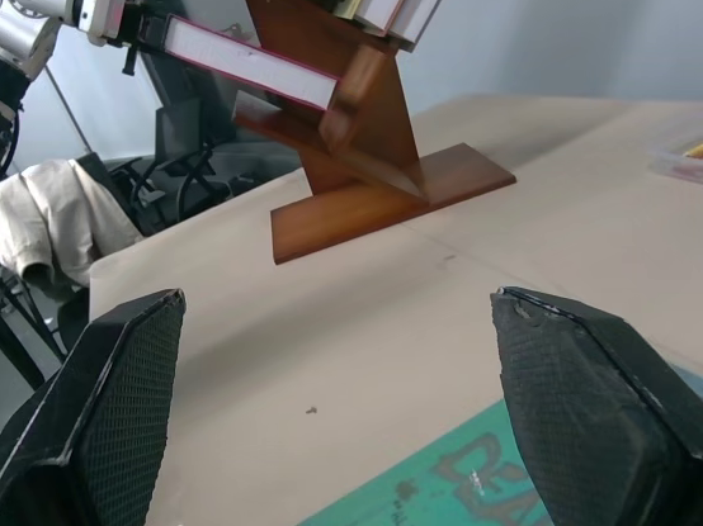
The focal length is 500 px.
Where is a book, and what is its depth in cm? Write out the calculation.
Pixel: (199, 46)
Opposite edges: (166, 32), (330, 96)
Span in pixels = sqrt((330 - 166)**2 + (96 - 32)**2) = 176 px
Real span ~ 15.0 cm
Distance from the camera = focal length * real span / span in pixels = 500 * 15.0 / 176 = 42.6 cm
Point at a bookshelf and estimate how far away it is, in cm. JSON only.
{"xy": [391, 185], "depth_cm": 55.6}
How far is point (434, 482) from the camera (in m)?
0.252
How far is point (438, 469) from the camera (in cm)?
25.7
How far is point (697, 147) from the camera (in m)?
0.445
